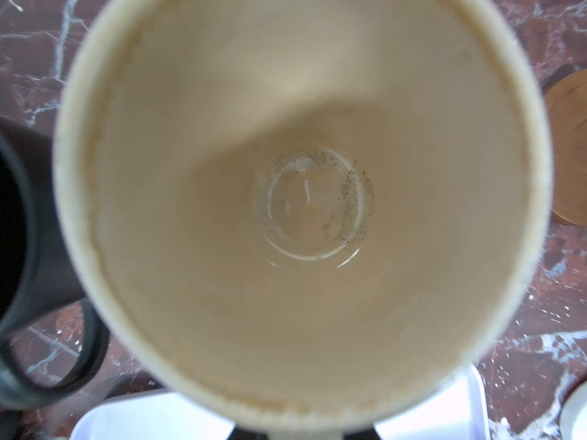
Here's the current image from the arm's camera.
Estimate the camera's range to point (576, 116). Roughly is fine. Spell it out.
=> One hundred seventy-one millimetres.
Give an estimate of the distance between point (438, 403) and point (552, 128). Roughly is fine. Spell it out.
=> Two hundred thirteen millimetres.
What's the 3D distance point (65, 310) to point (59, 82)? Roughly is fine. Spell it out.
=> One hundred sixty-four millimetres.
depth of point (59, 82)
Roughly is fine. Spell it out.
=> One hundred ninety-six millimetres.
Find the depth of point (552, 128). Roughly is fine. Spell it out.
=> One hundred seventy-two millimetres.
